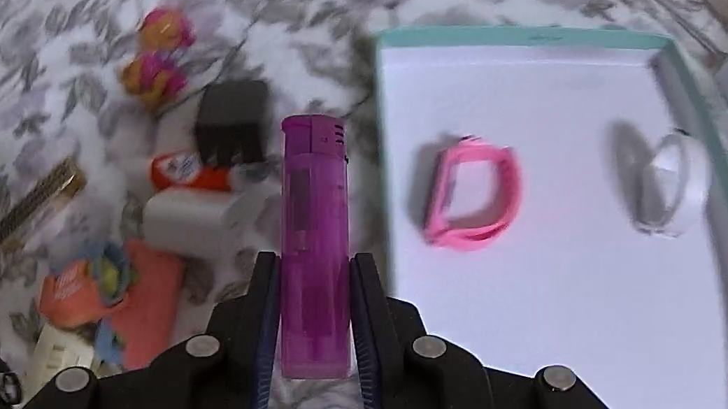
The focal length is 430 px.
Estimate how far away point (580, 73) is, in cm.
25.0
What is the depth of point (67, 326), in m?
0.195
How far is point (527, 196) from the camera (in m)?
0.216
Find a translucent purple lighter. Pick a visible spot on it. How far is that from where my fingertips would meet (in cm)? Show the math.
Where the fingertips would meet: pixel (313, 271), depth ≈ 12.9 cm
Translucent purple lighter: pixel (315, 175), depth ≈ 12.5 cm
Ahead = object depth - fingertip depth = 12.5 - 12.9 = -0.4 cm
Right of the fingertips ≈ 0.1 cm
Down from the fingertips ≈ -3.0 cm
Total distance = √(ahead² + right² + down²) = √((-0.4)² + 0.1² + (-3.0)²) = 3.0 cm
